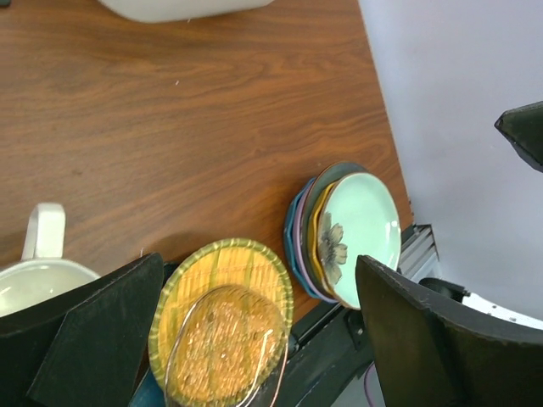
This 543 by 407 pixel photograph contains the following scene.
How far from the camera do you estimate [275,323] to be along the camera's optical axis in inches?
15.49

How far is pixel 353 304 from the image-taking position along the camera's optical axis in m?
0.460

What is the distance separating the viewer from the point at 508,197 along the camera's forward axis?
674 mm

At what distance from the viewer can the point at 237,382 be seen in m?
0.358

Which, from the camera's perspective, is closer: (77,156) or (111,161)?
(77,156)

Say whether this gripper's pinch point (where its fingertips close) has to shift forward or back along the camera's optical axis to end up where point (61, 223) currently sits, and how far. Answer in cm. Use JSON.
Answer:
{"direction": "forward", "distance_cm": 6.3}

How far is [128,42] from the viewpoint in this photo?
354 mm

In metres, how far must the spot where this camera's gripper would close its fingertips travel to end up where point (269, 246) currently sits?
0.316

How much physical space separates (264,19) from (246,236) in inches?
12.95

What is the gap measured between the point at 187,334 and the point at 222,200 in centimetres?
16.4

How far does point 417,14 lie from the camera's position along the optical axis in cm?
68.8

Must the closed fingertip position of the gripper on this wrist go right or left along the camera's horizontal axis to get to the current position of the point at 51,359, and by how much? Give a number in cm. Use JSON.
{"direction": "left", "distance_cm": 4.1}

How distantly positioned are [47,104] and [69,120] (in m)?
0.021

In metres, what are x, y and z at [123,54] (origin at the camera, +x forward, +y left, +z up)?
(0.350, 0.164, 0.162)

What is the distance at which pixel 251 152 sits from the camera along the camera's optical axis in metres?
0.457

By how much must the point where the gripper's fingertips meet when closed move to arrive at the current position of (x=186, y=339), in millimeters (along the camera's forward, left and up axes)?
(176, 81, -107)

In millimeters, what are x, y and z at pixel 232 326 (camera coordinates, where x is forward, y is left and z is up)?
(364, 50, -132)

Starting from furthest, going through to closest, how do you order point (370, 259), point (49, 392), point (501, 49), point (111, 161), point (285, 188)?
point (501, 49), point (285, 188), point (111, 161), point (370, 259), point (49, 392)

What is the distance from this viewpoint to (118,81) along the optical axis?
0.344 metres

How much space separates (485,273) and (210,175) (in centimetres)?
68.5

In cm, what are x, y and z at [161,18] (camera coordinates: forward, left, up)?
(35.8, 12.6, 20.6)

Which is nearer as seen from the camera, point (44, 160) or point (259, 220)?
point (44, 160)

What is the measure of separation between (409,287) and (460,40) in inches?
28.66

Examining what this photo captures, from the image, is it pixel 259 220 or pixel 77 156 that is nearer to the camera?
pixel 77 156

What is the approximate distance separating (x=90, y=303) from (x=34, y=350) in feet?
0.068

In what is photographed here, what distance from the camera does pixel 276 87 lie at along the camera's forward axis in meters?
0.502

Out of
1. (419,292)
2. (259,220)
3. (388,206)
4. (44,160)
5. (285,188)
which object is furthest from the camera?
(388,206)
